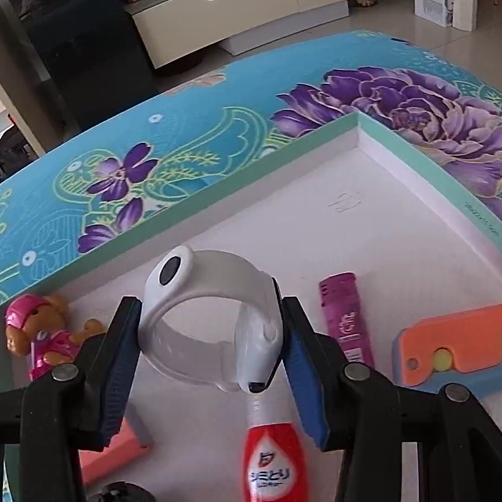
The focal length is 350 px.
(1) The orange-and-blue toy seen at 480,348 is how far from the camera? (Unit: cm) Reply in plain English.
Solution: The estimated depth of the orange-and-blue toy seen at 480,348 from the camera is 11.3 cm.
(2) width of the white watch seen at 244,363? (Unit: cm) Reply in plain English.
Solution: From the image, the width of the white watch seen at 244,363 is estimated at 4.1 cm.
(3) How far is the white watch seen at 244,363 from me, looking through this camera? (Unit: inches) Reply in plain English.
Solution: The camera sees the white watch seen at 244,363 at a depth of 4.3 in.
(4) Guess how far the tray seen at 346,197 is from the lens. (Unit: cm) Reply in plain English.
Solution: The tray seen at 346,197 has a depth from the camera of 21.4 cm.
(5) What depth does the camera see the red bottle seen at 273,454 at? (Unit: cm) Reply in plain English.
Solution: In this image, the depth of the red bottle seen at 273,454 is roughly 11.9 cm.
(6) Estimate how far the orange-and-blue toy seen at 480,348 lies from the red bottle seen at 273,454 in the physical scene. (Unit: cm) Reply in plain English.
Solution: The 3D distance between the red bottle seen at 273,454 and the orange-and-blue toy seen at 480,348 comes to 10.3 cm.
